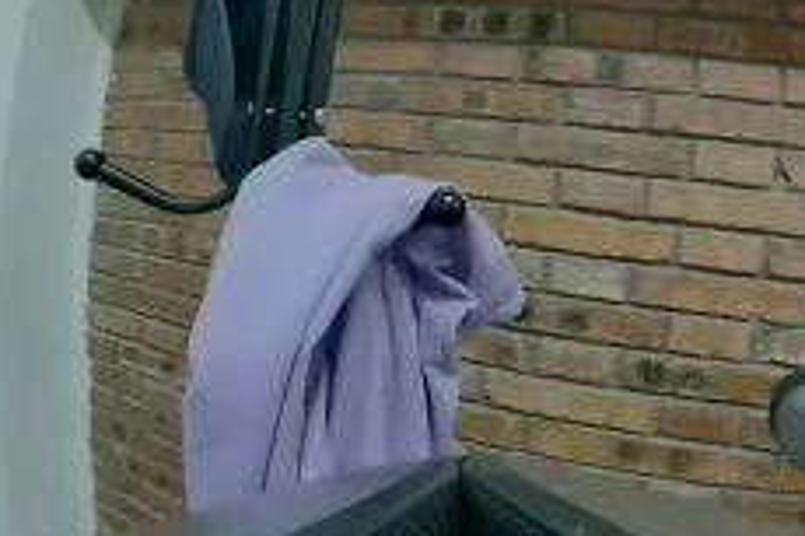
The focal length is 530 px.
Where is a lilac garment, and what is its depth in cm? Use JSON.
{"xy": [337, 303], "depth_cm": 26.5}
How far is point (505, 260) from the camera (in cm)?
33.1
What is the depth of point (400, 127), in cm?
78.5
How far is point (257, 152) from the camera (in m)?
0.35
